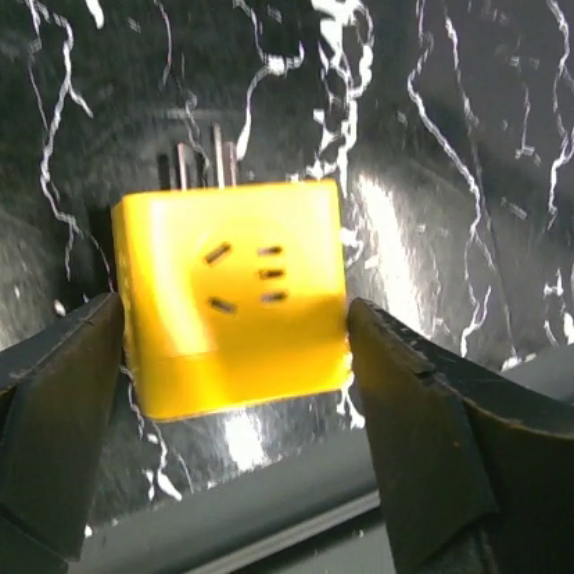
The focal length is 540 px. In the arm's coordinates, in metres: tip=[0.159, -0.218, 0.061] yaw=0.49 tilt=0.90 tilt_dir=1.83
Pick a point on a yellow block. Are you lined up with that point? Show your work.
Yellow block: at (233, 282)
Spot straight below the gripper: (236, 316)
Gap right in the picture ≈ -0.002 m
Gap up in the picture ≈ 0.010 m
Picture right, in the arm's axes = (cos(yaw), sin(yaw)) = (cos(0.49), sin(0.49)) = (0.882, 0.471)
Picture up, in the arm's axes = (-sin(yaw), cos(yaw)) = (-0.471, 0.882)
Move = gap right · picture right + gap up · picture up = -0.002 · (0.882, 0.471) + 0.010 · (-0.471, 0.882) = (-0.006, 0.008) m
Goal = tip + move = (0.159, -0.218) + (-0.006, 0.008) = (0.153, -0.210) m
Length of the move = √((-0.006)² + 0.008²) = 0.010 m
Lined up (within 0.02 m)? 0.010 < 0.02, so yes
